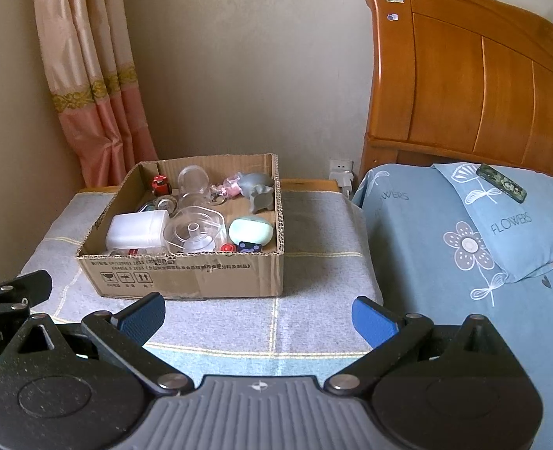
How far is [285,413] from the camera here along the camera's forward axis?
47 mm

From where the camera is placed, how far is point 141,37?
753 millimetres

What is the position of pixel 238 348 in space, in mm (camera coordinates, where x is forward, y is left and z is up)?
(298, 41, -136)

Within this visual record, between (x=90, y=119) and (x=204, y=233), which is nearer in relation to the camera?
(x=204, y=233)

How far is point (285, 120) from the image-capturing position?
0.96 m

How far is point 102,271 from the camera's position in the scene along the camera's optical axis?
0.992 feet

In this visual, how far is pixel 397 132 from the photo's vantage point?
76.0 cm

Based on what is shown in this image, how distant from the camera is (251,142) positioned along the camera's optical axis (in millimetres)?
1018

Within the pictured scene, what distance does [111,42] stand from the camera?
56.1 cm

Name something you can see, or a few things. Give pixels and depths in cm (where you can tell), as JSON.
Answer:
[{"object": "white frosted container", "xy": [137, 231], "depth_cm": 35.5}, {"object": "dark patterned case", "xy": [501, 183], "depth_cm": 60.0}, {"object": "clear round dish", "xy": [196, 231]}, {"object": "pink curtain", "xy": [90, 78], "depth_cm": 53.7}, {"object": "grey cloth-covered bedside table", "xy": [320, 235], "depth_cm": 44.0}, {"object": "clear jar", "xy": [193, 181]}]

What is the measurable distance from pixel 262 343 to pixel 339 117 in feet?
2.77

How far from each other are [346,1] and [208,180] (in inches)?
28.40

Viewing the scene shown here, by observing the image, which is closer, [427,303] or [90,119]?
[427,303]

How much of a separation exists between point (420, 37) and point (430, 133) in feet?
0.95

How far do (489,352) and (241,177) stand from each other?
0.44 meters

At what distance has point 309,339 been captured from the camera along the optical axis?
30.8cm

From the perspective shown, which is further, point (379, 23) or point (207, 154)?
point (207, 154)

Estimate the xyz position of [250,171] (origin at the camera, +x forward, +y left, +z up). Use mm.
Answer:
(507, 46, 95)
